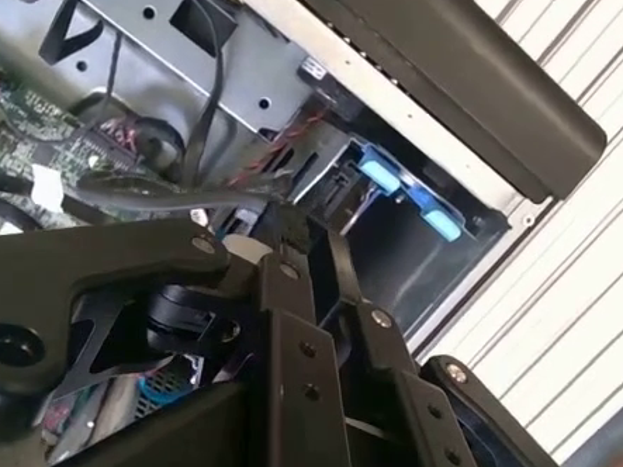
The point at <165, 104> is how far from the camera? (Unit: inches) The depth is 13.1 inches.
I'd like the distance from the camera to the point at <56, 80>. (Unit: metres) Around 0.321 metres.
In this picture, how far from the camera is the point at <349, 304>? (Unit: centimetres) The camera is 13.0 centimetres from the point at <349, 304>.
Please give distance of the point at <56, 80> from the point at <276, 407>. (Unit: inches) Estimated: 12.1 inches.
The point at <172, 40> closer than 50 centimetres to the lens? Yes.
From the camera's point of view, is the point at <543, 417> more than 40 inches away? No.
